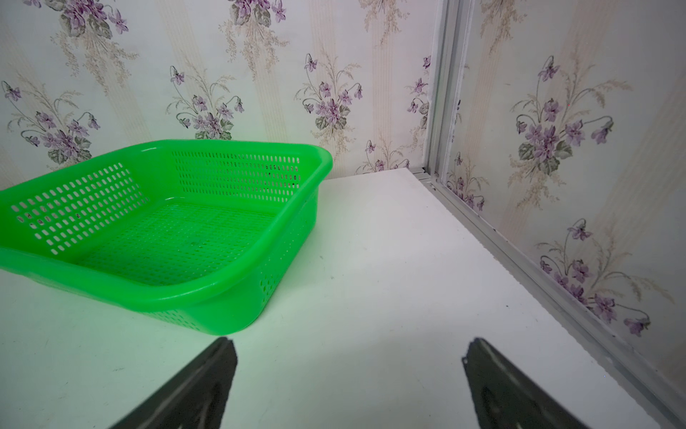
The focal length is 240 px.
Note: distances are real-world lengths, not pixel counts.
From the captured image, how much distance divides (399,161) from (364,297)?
1.170 ft

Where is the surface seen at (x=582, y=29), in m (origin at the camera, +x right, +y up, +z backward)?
(0.257, 0.185, -0.260)

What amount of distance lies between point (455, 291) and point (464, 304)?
0.016 metres

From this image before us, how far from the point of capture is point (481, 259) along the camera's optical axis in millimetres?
287

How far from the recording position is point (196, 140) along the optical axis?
15.83 inches

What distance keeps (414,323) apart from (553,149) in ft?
0.897

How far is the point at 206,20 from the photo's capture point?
37.0 centimetres

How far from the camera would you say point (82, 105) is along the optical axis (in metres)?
0.388

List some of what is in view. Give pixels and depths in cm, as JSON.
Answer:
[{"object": "green basket", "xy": [178, 294], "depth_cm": 15.0}]

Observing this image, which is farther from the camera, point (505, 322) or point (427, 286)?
point (427, 286)

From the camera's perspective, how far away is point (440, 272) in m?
0.275

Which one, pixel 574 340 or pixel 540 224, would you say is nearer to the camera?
pixel 574 340

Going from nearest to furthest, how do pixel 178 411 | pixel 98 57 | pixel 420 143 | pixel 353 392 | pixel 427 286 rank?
pixel 178 411 → pixel 353 392 → pixel 427 286 → pixel 98 57 → pixel 420 143

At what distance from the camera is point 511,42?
33.9 cm

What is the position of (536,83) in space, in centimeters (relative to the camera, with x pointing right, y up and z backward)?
(25.0, 15.8, -31.5)

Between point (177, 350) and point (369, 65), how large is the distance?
1.550 feet

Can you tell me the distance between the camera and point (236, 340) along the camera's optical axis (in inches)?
8.89

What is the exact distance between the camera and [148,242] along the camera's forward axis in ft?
1.148
